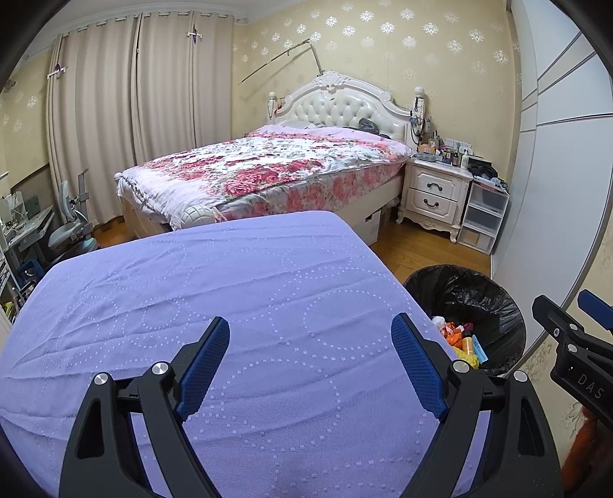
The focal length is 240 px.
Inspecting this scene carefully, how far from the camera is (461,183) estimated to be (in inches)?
54.79

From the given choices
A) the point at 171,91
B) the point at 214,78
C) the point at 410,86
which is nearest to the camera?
the point at 410,86

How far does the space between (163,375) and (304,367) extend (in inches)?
6.32

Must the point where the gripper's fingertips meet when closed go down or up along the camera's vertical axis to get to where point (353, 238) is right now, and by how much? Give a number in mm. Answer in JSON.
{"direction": "up", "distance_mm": 67}

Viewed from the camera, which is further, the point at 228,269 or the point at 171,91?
the point at 171,91

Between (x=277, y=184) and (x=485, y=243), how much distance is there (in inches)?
65.64

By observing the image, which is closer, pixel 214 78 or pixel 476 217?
pixel 476 217

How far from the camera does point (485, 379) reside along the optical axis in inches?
2.40

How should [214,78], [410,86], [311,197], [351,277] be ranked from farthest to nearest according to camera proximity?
1. [214,78]
2. [410,86]
3. [311,197]
4. [351,277]

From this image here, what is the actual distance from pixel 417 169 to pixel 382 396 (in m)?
1.762

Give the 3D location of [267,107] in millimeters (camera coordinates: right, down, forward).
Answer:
(-543, -1938, 2568)

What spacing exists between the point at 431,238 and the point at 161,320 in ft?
6.105

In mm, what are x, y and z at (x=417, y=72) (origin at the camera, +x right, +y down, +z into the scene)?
(972, -1662, 1457)

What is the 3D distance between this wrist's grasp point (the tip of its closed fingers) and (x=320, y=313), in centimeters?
13.3

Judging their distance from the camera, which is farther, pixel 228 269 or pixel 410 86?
pixel 410 86

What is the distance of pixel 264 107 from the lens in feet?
8.724

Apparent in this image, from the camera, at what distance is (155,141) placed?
80.32 inches

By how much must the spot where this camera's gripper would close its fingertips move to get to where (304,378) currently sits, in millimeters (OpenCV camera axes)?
(-4, 75, 63)

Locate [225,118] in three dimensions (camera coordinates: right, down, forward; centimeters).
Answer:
(-116.2, -190.8, 266.1)

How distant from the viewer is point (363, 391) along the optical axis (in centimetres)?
18.0

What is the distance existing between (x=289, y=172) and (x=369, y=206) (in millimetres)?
708

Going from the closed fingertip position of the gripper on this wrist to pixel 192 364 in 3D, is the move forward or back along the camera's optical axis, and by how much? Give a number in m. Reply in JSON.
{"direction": "back", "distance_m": 0.056}

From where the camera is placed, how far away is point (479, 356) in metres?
0.328

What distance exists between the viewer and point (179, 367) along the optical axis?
71mm

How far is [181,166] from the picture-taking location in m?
1.024

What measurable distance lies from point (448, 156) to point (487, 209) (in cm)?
54.8

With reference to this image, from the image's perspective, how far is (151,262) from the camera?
13.58 inches
